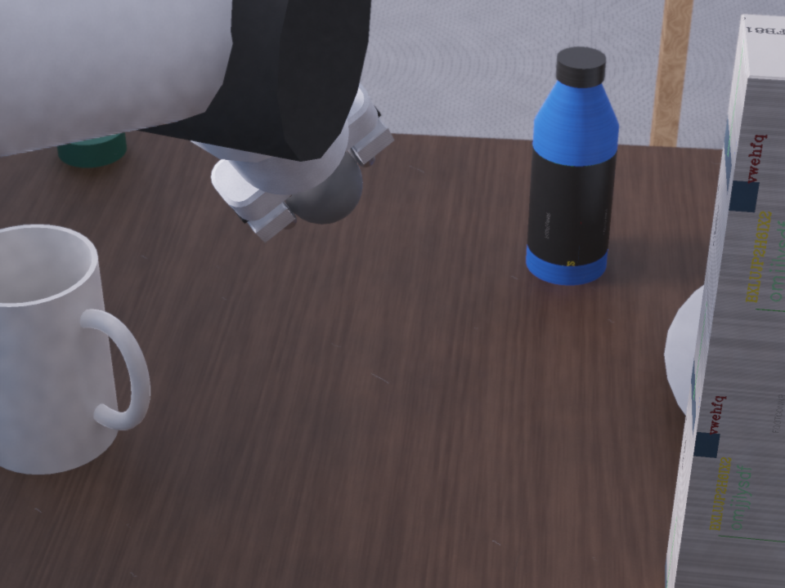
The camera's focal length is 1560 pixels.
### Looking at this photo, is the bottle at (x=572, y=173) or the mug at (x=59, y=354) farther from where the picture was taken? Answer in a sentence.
The more distant is the bottle.

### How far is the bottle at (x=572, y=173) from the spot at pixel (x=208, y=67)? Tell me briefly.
Estimated: 451 mm.

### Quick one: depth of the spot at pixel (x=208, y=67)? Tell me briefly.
About 547 mm from the camera.

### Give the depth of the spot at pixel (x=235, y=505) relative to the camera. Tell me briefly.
841 mm or so.

